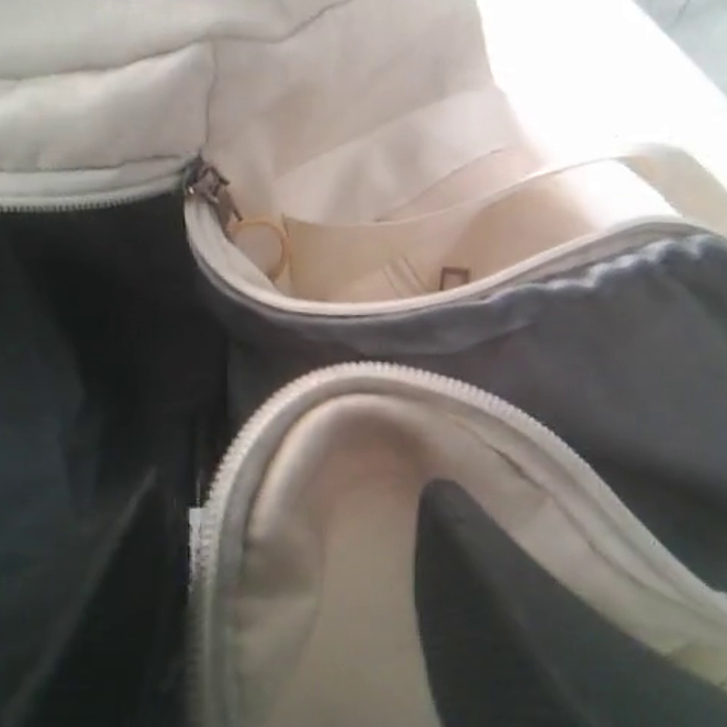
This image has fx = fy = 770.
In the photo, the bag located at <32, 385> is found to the left of the gripper.
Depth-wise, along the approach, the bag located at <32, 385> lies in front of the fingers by 146mm.
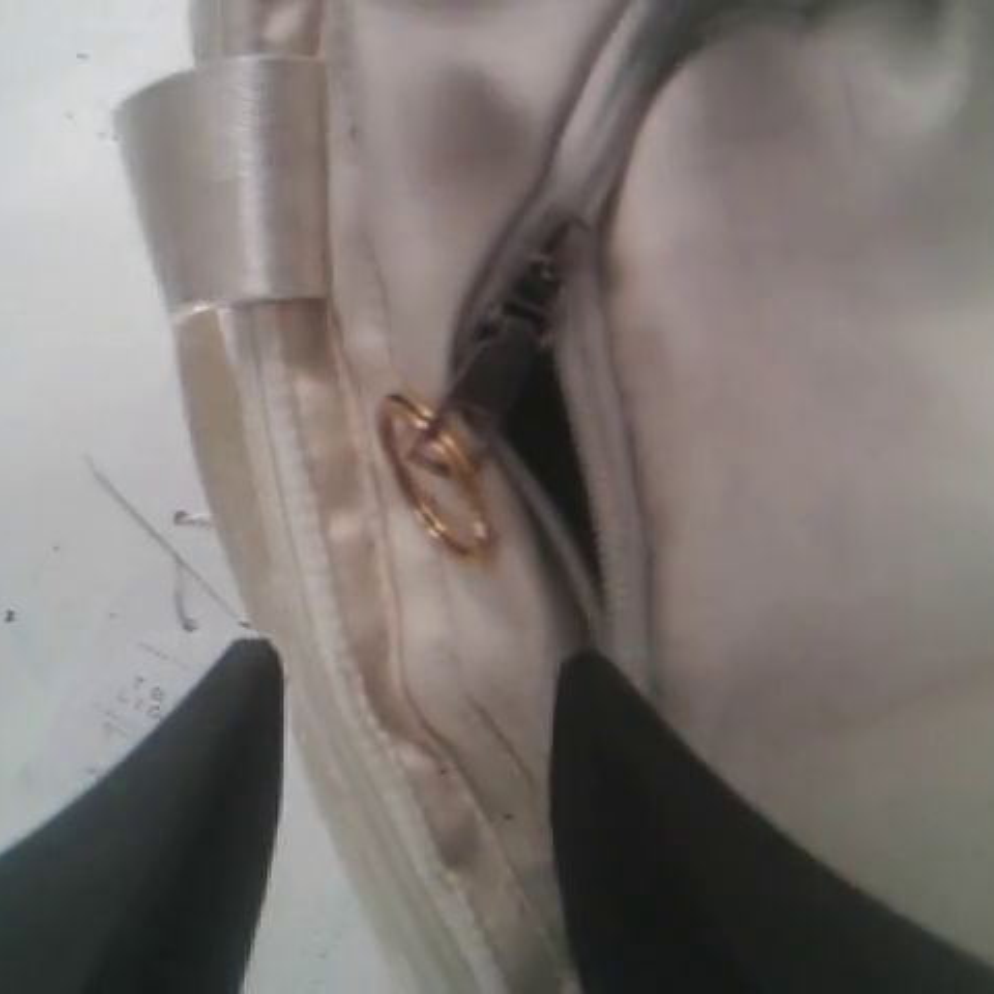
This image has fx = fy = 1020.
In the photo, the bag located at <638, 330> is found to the right of the gripper.
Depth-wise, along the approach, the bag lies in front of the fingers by 41mm.
